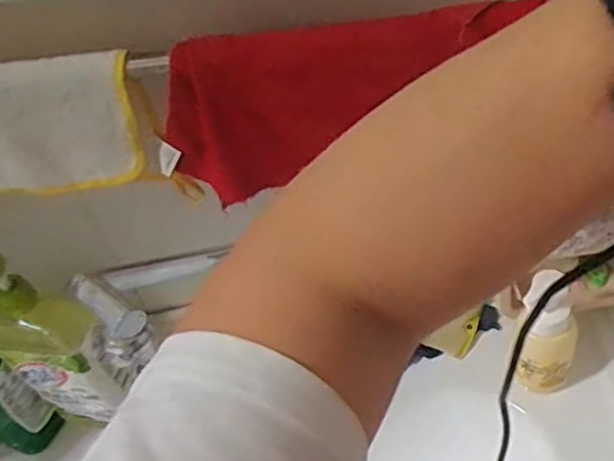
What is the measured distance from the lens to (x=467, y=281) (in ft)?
0.744

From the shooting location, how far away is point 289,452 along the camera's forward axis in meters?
0.195

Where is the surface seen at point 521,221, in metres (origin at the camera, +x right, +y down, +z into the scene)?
(0.072, -0.003, 0.212)

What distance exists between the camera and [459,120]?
0.208 m

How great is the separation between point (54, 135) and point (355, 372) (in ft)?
1.392

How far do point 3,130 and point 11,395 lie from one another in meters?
0.307

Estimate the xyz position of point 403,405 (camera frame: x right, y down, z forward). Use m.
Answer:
(0.120, 0.214, 0.776)

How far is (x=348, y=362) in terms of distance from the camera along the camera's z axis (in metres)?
0.237

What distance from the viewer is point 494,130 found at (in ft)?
0.666

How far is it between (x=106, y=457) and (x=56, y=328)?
0.500m

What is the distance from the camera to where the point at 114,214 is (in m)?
0.830

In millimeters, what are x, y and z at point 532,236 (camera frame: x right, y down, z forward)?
(77, 2, 214)

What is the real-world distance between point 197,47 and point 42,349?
355 mm

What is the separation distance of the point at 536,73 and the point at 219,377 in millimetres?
134

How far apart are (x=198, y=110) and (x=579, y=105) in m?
0.401

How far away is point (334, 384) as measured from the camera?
0.238 meters

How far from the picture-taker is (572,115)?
194 mm

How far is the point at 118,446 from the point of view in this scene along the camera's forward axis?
0.206m
